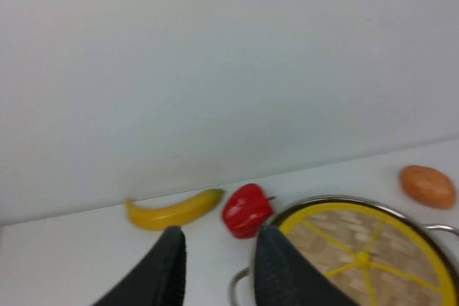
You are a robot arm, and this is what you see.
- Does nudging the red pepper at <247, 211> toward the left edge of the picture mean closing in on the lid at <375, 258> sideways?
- no
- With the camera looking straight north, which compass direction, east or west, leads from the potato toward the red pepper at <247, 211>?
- west
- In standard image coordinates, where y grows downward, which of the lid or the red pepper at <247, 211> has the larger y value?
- the lid
